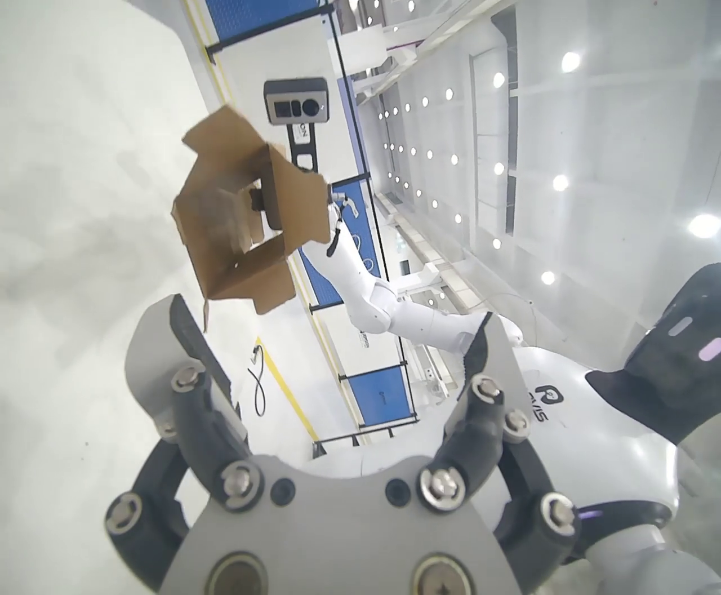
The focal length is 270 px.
What depth does the camera see the point at column 128, row 53 at? I need it in m. Answer in JSON.
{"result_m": 0.3}
As seen in the photo, which lies farther from the camera: the point at column 338, row 404 or the point at column 395, row 168? Answer in JSON.
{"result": "point at column 395, row 168"}
What's the camera's distance to the point at column 610, row 283? I need it in m. Answer in JSON.
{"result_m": 3.2}
Need the farther of the point at column 66, row 491 and the point at column 539, row 116 from the camera. Answer in JSON.
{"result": "point at column 539, row 116"}
